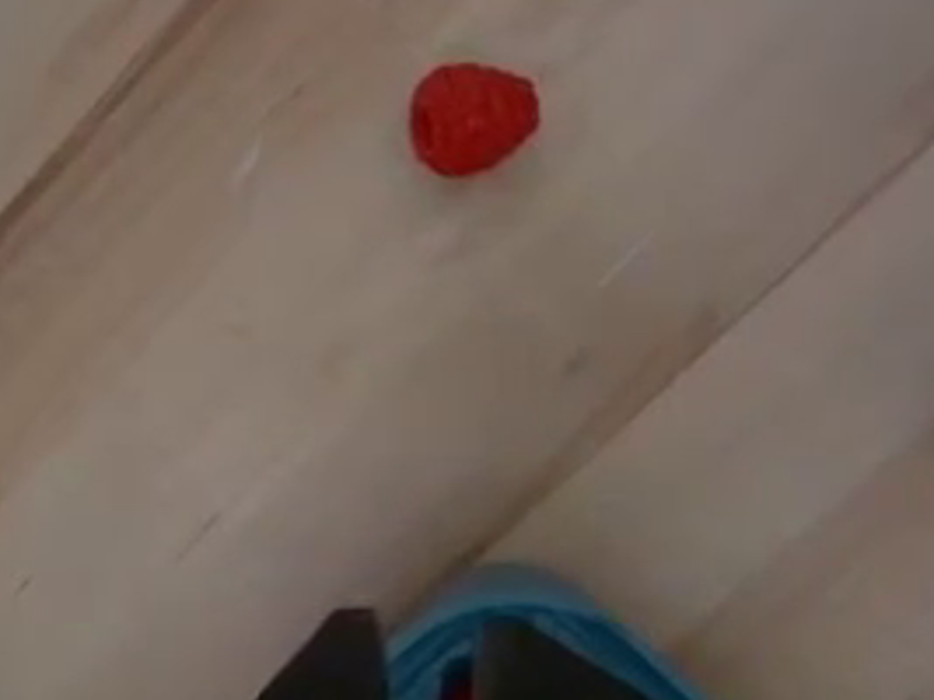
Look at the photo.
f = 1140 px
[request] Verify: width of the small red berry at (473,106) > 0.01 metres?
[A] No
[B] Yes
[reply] [B]
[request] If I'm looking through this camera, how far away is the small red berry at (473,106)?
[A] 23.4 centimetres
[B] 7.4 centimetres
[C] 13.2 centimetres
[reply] [A]
